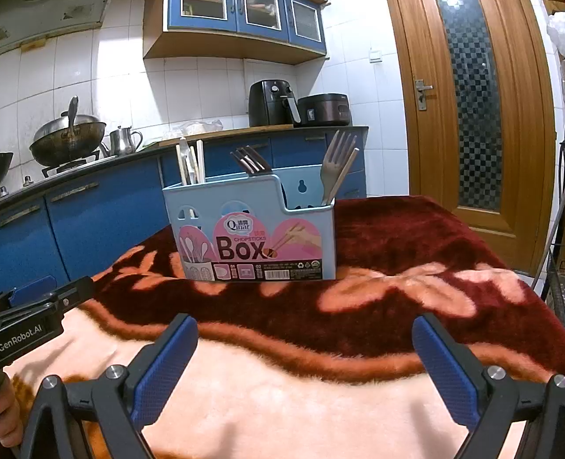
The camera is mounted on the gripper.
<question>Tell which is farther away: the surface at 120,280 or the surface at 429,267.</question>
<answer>The surface at 120,280.</answer>
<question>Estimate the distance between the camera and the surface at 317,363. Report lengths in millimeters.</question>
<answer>161 mm.</answer>
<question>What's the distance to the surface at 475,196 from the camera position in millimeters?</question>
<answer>1177 mm.</answer>
